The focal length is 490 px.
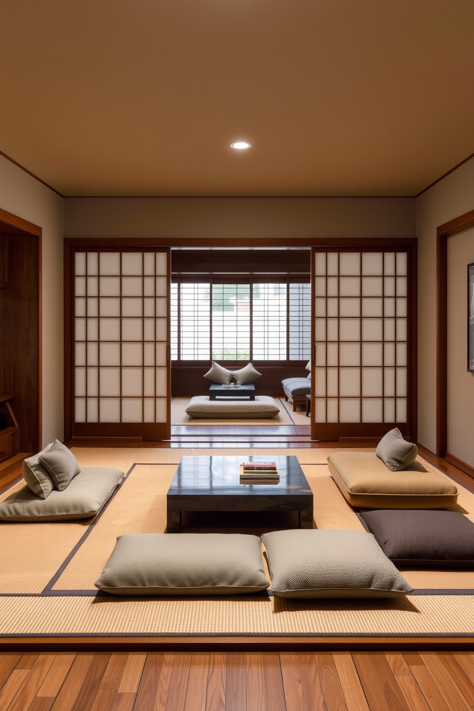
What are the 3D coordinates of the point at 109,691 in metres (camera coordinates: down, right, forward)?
(1.22, -0.46, 1.77)

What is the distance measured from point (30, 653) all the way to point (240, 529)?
1.44m

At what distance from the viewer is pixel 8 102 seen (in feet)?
10.7

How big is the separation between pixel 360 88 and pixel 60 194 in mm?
3729

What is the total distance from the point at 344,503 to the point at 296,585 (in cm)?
151

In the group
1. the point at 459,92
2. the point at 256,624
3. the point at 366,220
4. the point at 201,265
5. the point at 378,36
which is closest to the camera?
the point at 256,624

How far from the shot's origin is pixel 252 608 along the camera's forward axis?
7.34 ft

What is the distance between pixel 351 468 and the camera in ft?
12.3

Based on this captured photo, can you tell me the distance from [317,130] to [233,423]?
4401 mm

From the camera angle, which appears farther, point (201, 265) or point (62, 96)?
point (201, 265)

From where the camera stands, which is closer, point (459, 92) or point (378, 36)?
point (378, 36)

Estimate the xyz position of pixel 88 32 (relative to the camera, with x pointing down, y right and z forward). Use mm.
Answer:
(-1669, -770, 2518)

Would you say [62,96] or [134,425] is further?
[134,425]

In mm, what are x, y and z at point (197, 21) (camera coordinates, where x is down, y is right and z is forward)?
(-1672, -197, 2436)

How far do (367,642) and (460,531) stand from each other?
1.11 metres

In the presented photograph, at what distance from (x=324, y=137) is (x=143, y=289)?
9.38 ft

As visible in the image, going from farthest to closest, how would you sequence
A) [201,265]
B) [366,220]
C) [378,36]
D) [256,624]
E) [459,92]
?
[201,265] → [366,220] → [459,92] → [378,36] → [256,624]

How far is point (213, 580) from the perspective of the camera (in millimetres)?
2293

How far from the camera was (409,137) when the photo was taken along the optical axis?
3879 millimetres

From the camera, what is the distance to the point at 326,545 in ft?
8.02

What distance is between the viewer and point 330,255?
230 inches

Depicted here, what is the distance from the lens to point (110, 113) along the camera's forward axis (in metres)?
3.48

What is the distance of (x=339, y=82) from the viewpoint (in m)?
3.03
